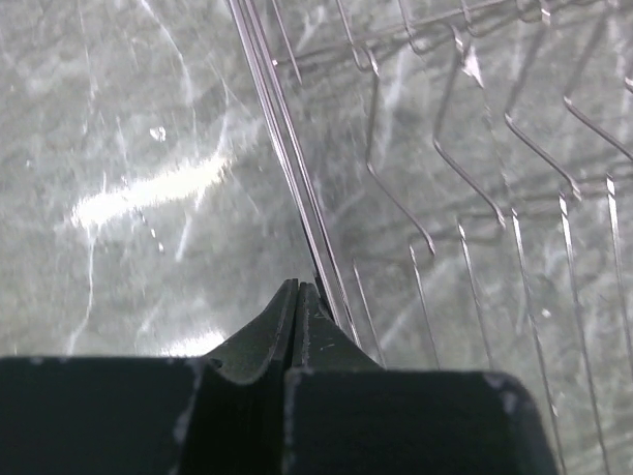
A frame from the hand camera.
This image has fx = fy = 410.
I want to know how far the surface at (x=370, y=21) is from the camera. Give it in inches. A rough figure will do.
9 inches from the camera.
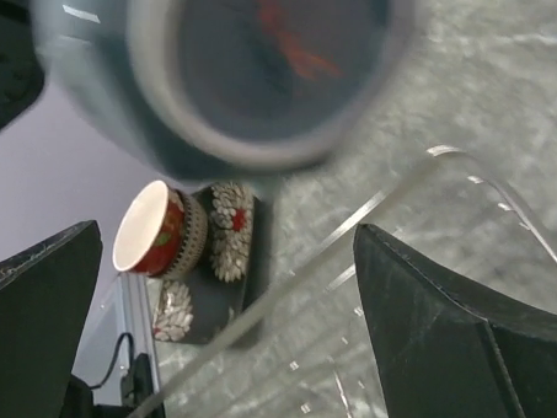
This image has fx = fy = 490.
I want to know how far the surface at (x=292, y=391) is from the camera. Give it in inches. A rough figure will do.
17 inches from the camera.
